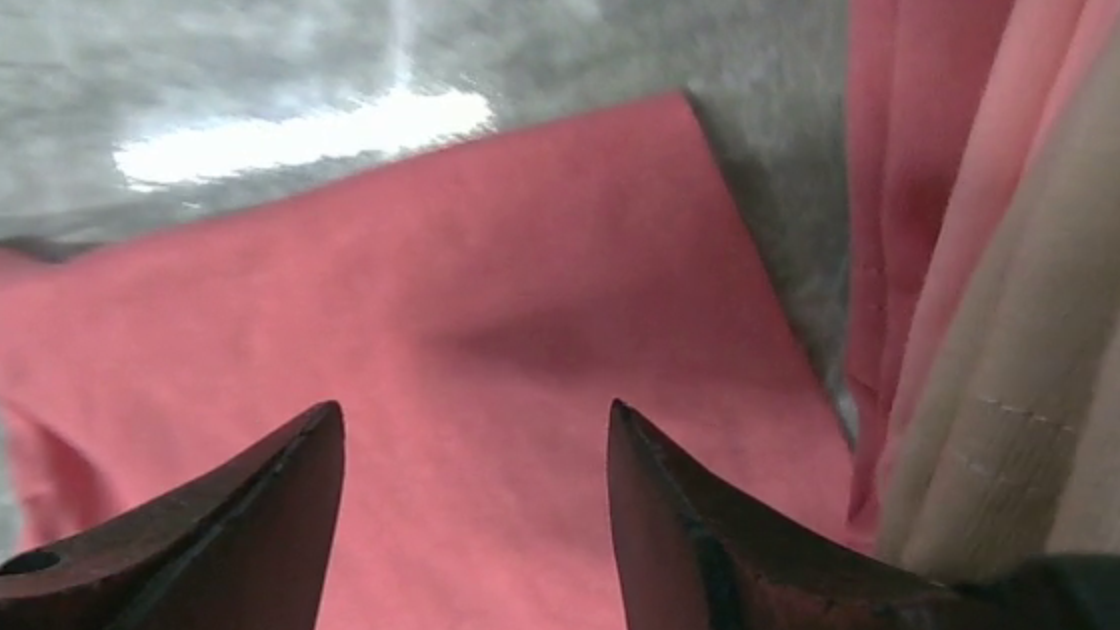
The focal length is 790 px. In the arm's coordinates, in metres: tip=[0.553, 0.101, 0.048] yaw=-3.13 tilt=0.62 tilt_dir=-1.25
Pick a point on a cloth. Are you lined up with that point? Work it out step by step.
Cloth: at (477, 293)
Going straight down, the gripper lands at: (503, 374)
Error right in the image ≈ -0.006 m
Error up in the image ≈ 0.019 m
Image right, in the arm's axes = (cos(yaw), sin(yaw)) = (cos(-3.13), sin(-3.13)) = (-1.000, -0.012)
Image up, in the arm's axes = (-sin(yaw), cos(yaw)) = (0.012, -1.000)
Move = error right × image right + error up × image up = -0.006 × (-1.000, -0.012) + 0.019 × (0.012, -1.000) = (0.006, -0.019) m
New position = tip + move = (0.553, 0.101) + (0.006, -0.019) = (0.559, 0.082) m
Distance to move = √(0.006² + (-0.019)²) = 0.01992 m
Lined up (within 0.02 m)? 0.01992 < 0.02, so yes
